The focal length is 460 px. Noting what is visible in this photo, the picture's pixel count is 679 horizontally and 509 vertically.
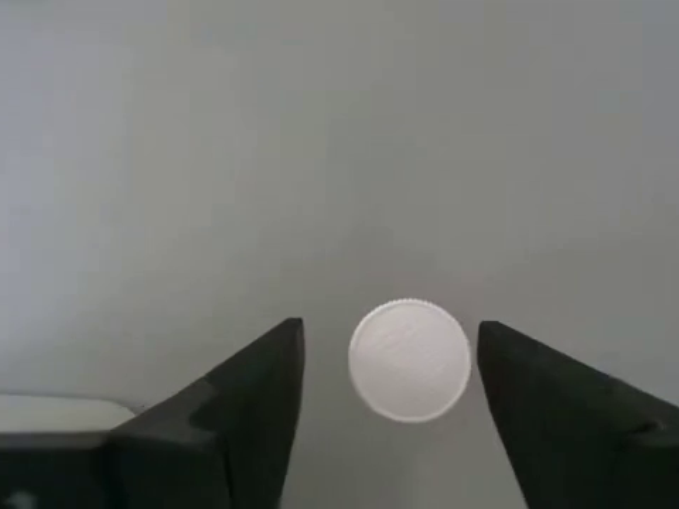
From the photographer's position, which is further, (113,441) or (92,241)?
(92,241)

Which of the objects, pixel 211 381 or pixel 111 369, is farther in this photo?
pixel 111 369

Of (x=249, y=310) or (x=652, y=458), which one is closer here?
(x=652, y=458)

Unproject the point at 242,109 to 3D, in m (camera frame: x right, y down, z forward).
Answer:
(-0.036, -0.054, 0.172)

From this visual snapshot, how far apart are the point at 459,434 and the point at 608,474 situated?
0.313ft

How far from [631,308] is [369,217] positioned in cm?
9.3

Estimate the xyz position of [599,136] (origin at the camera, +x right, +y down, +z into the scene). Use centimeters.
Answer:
(9.0, -4.1, 15.5)

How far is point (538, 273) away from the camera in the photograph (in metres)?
0.153

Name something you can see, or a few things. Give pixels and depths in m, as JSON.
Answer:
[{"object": "small medicine bottle", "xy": [410, 359], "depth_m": 0.094}]

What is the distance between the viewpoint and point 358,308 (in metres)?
0.159

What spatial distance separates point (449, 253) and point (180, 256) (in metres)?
0.096

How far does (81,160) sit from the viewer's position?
177mm

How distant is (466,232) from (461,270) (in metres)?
0.013

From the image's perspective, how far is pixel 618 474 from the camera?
0.191 ft

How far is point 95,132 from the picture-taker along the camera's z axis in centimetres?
17.8

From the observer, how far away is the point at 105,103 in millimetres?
178

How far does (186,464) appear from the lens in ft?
0.157

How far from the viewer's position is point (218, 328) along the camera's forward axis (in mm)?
164
